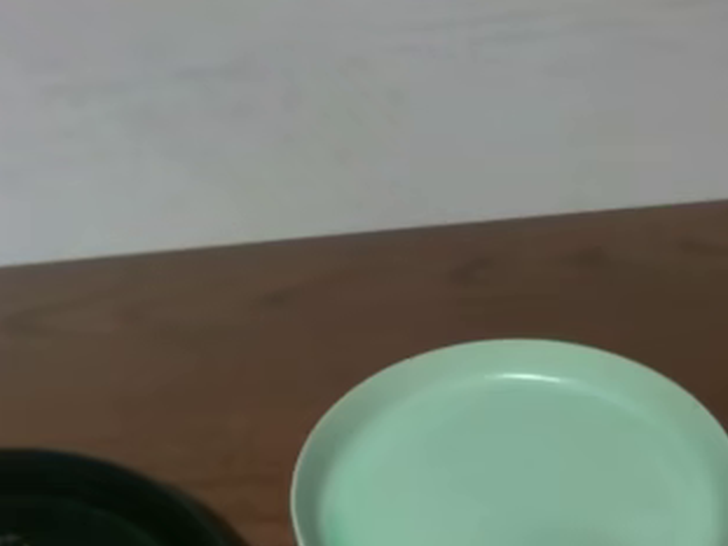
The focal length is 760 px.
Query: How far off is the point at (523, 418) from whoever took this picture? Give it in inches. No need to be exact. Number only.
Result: 14
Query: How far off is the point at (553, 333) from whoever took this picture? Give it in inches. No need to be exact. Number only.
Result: 18
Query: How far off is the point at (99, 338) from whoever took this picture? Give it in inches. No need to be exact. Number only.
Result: 21
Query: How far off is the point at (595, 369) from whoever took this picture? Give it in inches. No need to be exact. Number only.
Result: 14
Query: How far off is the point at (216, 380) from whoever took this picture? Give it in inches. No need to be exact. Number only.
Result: 18
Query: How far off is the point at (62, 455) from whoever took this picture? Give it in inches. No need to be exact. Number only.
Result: 15
